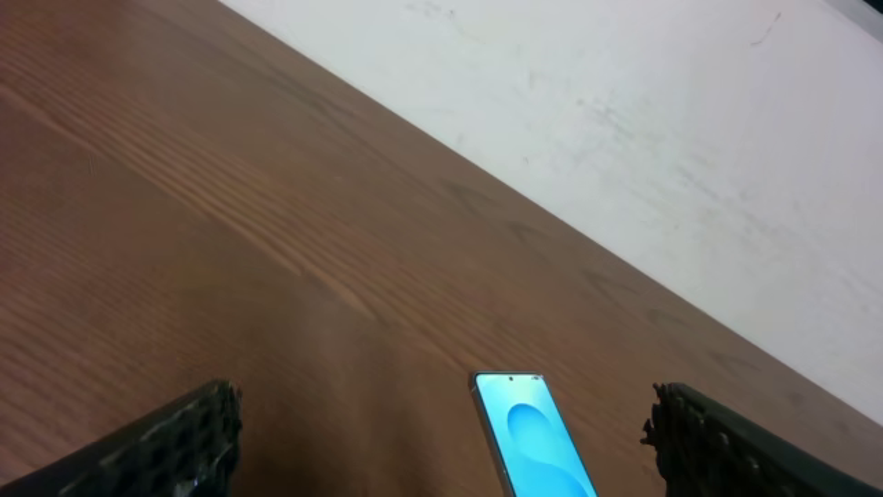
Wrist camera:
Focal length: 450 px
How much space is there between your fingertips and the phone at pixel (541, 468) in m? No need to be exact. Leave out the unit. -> 0.23
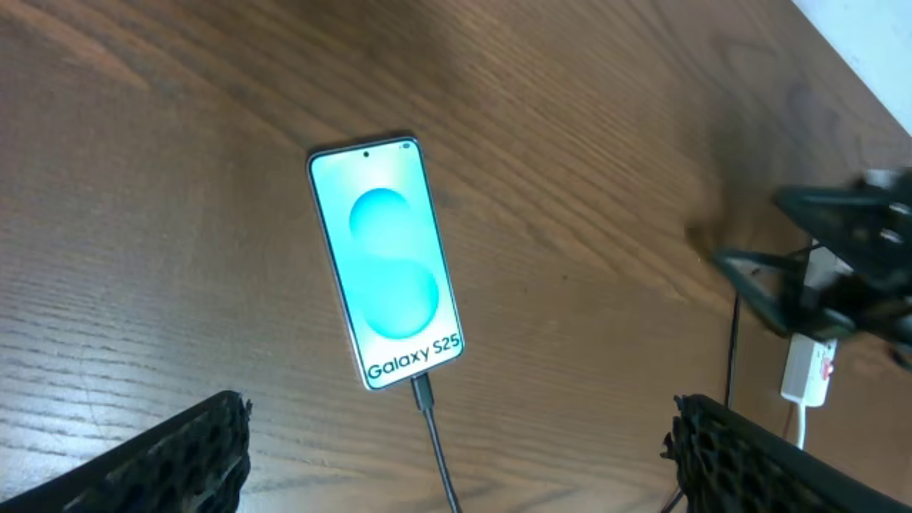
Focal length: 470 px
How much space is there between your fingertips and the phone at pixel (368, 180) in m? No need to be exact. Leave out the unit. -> 0.20
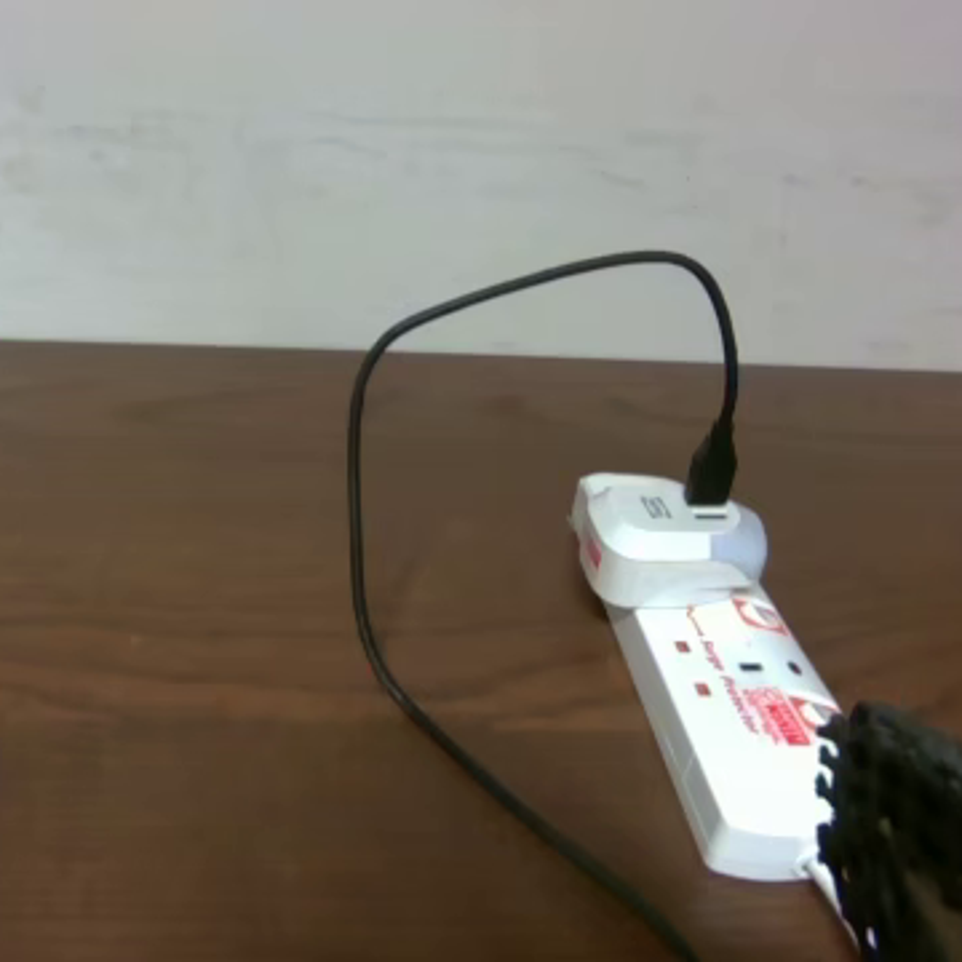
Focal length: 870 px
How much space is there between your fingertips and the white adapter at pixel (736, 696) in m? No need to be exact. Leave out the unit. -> 0.24
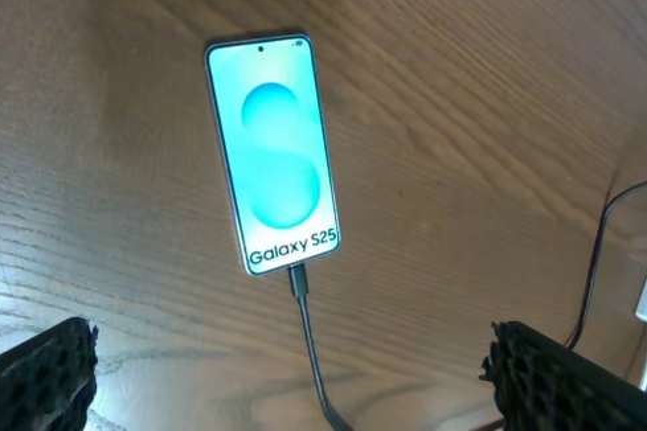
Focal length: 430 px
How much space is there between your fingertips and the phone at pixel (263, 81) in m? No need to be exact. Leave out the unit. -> 0.20
